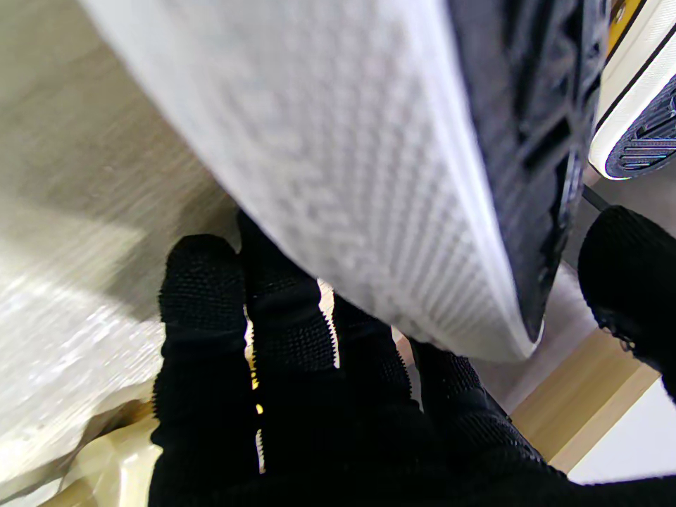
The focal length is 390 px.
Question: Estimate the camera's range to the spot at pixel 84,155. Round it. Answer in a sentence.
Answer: The spot at pixel 84,155 lies at roughly 7cm from the camera.

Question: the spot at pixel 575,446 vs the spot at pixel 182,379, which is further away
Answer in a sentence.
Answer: Between the spot at pixel 575,446 and the spot at pixel 182,379, the one lying at greater depth is the spot at pixel 575,446.

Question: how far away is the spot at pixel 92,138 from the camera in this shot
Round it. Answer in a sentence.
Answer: Looking through the camera, the spot at pixel 92,138 is about 7cm away.

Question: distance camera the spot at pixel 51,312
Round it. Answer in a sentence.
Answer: The spot at pixel 51,312 has a depth from the camera of 9cm.

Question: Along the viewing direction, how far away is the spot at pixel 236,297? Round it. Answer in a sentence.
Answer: The spot at pixel 236,297 sits 9cm from the camera.

